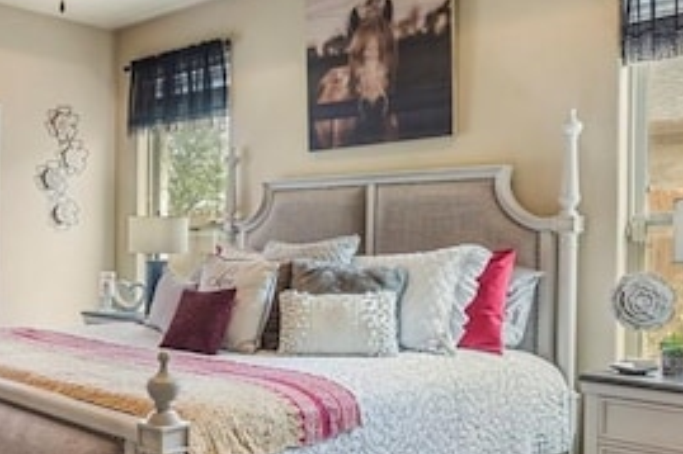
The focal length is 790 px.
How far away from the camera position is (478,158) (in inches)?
155

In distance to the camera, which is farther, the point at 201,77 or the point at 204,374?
the point at 201,77

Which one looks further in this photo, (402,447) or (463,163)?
(463,163)

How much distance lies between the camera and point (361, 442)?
2.29 meters

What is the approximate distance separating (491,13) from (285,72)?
4.05 feet

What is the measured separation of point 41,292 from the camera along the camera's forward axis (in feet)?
16.4

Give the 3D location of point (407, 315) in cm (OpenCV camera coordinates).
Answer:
(24, 36, 324)

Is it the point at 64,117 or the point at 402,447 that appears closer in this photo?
the point at 402,447

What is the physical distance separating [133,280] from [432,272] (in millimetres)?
2735

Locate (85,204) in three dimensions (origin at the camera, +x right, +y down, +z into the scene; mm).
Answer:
(-1798, -165, 5300)

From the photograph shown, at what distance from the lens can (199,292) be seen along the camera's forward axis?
3136 millimetres

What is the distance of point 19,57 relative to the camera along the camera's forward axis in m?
4.89

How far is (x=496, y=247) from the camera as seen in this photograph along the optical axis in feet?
12.2

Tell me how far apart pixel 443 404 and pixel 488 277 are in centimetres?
91

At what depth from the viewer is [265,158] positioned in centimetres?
470

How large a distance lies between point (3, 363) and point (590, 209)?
8.15ft

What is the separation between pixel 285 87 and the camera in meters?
4.63

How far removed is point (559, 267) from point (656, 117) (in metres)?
0.70

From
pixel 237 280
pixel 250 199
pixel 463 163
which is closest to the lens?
pixel 237 280

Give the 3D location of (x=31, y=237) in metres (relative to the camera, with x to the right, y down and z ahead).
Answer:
(-2.05, 0.06, 4.95)

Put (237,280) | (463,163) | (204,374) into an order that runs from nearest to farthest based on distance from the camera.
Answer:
(204,374) → (237,280) → (463,163)

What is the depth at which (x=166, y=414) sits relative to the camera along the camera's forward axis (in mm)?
1721

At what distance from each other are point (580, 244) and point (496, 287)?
44 centimetres
